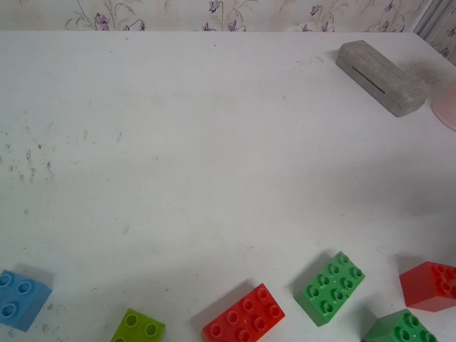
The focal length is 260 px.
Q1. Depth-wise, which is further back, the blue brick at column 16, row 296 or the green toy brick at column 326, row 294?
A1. green toy brick

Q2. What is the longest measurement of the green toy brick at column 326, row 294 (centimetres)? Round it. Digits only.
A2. 6

